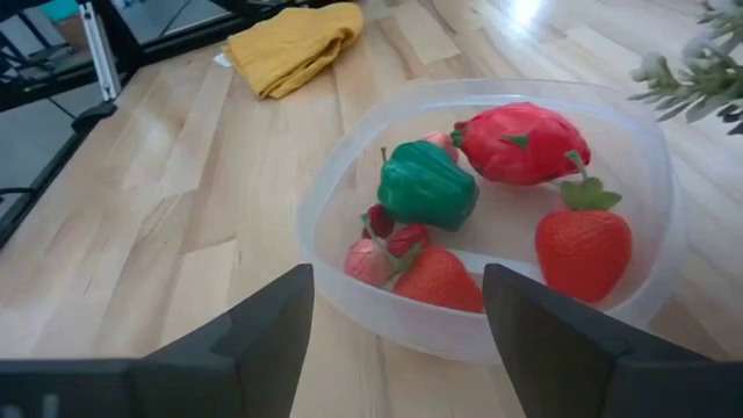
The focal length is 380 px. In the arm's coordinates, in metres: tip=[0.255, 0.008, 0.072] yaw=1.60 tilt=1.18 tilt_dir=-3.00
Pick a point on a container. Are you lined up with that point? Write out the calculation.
Container: at (447, 332)
Going straight down, the gripper lands at: (447, 392)
Offset right in the image: about 0.006 m
Offset up in the image: about 0.007 m
Image right, in the arm's axes = (cos(yaw), sin(yaw)) = (cos(1.60), sin(1.60)) = (-0.029, 1.000)
Image up, in the arm's axes = (-sin(yaw), cos(yaw)) = (-1.000, -0.029)
Move = offset right * image right + offset up * image up = 0.006 * (-0.029, 1.000) + 0.007 * (-1.000, -0.029) = (-0.007, 0.006) m
Goal = tip + move = (0.255, 0.008) + (-0.007, 0.006) = (0.248, 0.014) m
Distance to move = sqrt((-0.007)^2 + 0.006^2) = 0.009 m
Lined up (within 0.02 m)? 0.009 < 0.02, so yes
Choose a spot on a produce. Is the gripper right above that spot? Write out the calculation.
Produce: at (426, 192)
Going straight down, the gripper lands at: (447, 392)
Offset right in the image: about 0.006 m (as if seen from straight overhead; perspective puts the point's pixel left of the landing spot)
Offset up in the image: about 0.085 m
Image right, in the arm's axes = (cos(yaw), sin(yaw)) = (cos(1.60), sin(1.60)) = (-0.029, 1.000)
Image up, in the arm's axes = (-sin(yaw), cos(yaw)) = (-1.000, -0.029)
Move = offset right * image right + offset up * image up = 0.006 * (-0.029, 1.000) + 0.085 * (-1.000, -0.029) = (-0.085, 0.004) m
Goal = tip + move = (0.255, 0.008) + (-0.085, 0.004) = (0.170, 0.012) m
Distance to move = sqrt((-0.085)^2 + 0.004^2) = 0.085 m
Lined up (within 0.02 m)? 0.085 >= 0.02, so no
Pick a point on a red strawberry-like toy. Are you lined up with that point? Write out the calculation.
Red strawberry-like toy: at (514, 141)
Going straight down, the gripper lands at: (447, 392)
Offset right in the image: about 0.059 m
Offset up in the image: about 0.110 m
Image right, in the arm's axes = (cos(yaw), sin(yaw)) = (cos(1.60), sin(1.60)) = (-0.029, 1.000)
Image up, in the arm's axes = (-sin(yaw), cos(yaw)) = (-1.000, -0.029)
Move = offset right * image right + offset up * image up = 0.059 * (-0.029, 1.000) + 0.110 * (-1.000, -0.029) = (-0.112, 0.056) m
Goal = tip + move = (0.255, 0.008) + (-0.112, 0.056) = (0.143, 0.064) m
Distance to move = sqrt((-0.112)^2 + 0.056^2) = 0.125 m
Lined up (within 0.02 m)? 0.125 >= 0.02, so no
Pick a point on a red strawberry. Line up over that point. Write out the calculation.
Red strawberry: at (411, 236)
Going straight down, the gripper lands at: (447, 392)
Offset right in the image: about -0.005 m
Offset up in the image: about 0.067 m
Image right, in the arm's axes = (cos(yaw), sin(yaw)) = (cos(1.60), sin(1.60)) = (-0.029, 1.000)
Image up, in the arm's axes = (-sin(yaw), cos(yaw)) = (-1.000, -0.029)
Move = offset right * image right + offset up * image up = -0.005 * (-0.029, 1.000) + 0.067 * (-1.000, -0.029) = (-0.067, -0.007) m
Goal = tip + move = (0.255, 0.008) + (-0.067, -0.007) = (0.188, 0.001) m
Distance to move = sqrt((-0.067)^2 + (-0.007)^2) = 0.067 m
Lined up before the move (within 0.02 m)? 0.067 >= 0.02, so no
